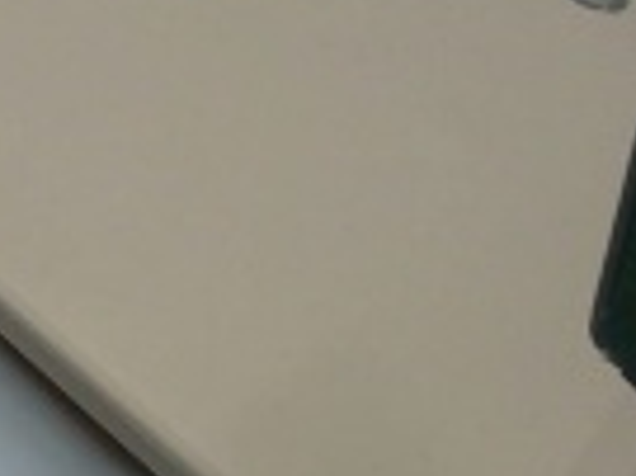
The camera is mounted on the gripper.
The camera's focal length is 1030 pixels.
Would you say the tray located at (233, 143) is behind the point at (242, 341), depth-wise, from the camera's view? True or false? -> True
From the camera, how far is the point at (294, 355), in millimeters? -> About 182 millimeters
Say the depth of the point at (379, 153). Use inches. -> About 9.6 inches
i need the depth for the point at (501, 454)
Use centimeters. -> About 18.4 centimeters
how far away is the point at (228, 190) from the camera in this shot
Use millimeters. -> About 211 millimeters
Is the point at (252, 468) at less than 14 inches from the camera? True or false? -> True
